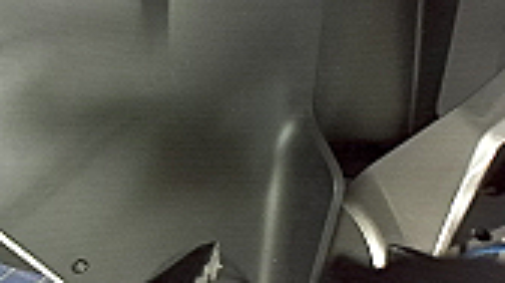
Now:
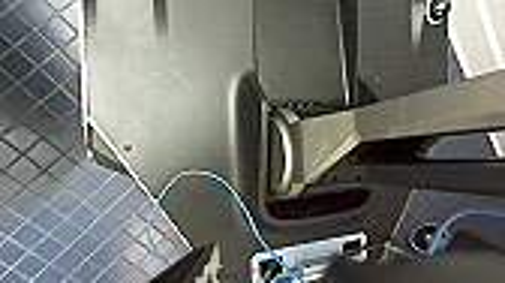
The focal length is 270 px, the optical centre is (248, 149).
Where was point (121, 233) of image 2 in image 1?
hidden
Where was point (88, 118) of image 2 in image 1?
out of view
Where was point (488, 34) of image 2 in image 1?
out of view
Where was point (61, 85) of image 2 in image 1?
out of view
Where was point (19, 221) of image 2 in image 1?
out of view
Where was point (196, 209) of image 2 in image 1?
out of view
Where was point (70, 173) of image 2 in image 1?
out of view
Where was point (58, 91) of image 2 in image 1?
out of view
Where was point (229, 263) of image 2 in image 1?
out of view
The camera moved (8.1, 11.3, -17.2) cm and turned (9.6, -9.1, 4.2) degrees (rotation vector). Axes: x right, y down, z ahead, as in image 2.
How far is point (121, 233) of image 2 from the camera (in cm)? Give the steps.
Same point in image 1: hidden, so can't triangulate
Estimated depth ≈ 66.6 cm
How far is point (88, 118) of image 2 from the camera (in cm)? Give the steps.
Same point in image 1: out of view, so can't triangulate
Estimated depth ≈ 32.7 cm
